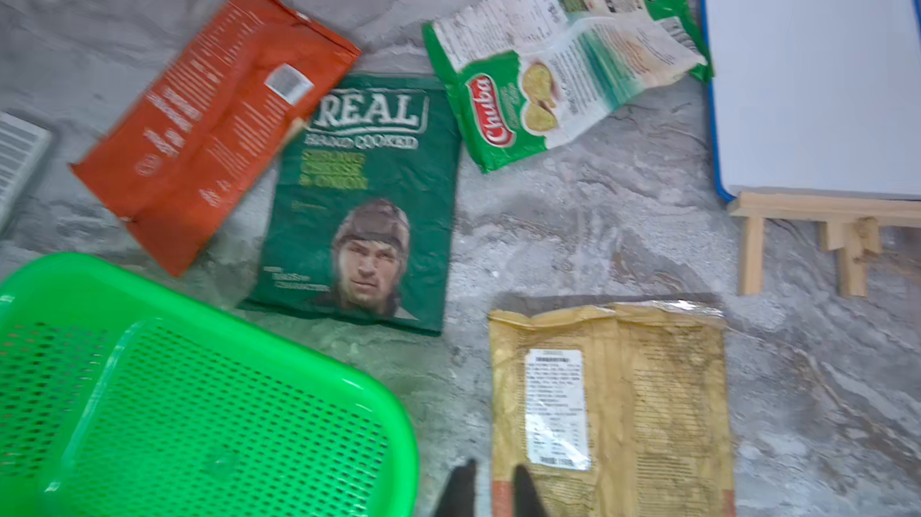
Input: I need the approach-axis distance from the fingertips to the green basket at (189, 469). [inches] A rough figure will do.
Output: 7 in.
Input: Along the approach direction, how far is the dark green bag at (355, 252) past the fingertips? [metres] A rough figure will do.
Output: 0.28 m.
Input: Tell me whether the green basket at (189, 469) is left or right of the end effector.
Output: Left.
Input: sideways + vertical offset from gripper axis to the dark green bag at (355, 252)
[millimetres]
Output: Left 139 mm and down 73 mm.
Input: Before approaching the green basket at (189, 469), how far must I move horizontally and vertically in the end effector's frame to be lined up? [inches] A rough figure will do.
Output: Left 11 in and down 9 in.
